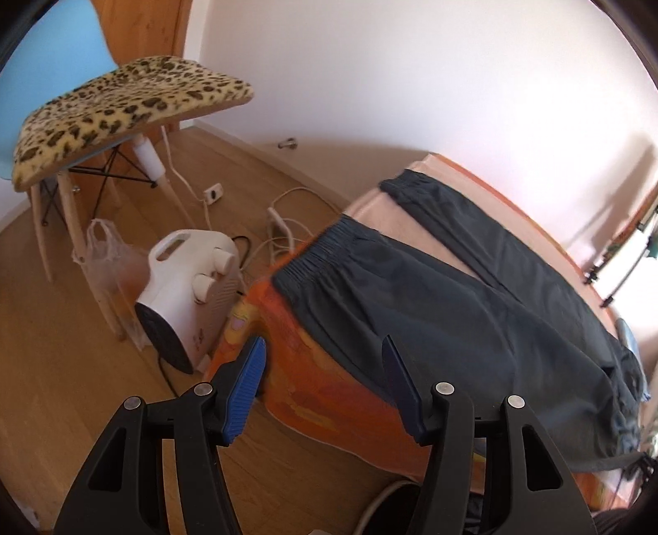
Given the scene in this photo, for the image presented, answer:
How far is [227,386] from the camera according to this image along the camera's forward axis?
7.4cm

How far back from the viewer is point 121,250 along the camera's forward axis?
0.299 metres

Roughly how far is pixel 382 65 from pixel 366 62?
0.167ft

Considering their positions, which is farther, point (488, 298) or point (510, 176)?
point (510, 176)

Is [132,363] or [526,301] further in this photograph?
[132,363]

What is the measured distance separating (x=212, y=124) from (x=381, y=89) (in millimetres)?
931

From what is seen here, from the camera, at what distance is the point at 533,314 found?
0.216 metres

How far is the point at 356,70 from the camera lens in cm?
58.1

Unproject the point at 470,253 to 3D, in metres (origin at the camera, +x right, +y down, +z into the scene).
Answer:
(0.170, -0.018, 0.274)

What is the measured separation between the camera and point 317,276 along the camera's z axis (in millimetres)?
189

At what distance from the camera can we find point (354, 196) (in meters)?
0.864

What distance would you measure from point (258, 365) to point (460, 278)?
0.214 metres

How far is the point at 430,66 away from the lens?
46.1 cm

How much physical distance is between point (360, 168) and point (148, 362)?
806mm

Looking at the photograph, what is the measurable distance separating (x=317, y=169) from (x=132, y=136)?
2.481ft

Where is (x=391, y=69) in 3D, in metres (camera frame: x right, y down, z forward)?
(0.173, -0.543, 0.526)

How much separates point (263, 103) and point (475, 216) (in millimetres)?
898

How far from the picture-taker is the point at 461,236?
0.291 m

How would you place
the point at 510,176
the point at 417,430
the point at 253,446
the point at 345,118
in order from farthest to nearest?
the point at 345,118
the point at 510,176
the point at 253,446
the point at 417,430

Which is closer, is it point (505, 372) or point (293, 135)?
point (505, 372)

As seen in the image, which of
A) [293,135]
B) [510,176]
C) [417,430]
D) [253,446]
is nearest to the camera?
[417,430]

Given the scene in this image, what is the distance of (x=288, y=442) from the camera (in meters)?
0.383

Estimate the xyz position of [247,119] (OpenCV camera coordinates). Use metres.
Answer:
(-0.351, -0.646, 0.931)
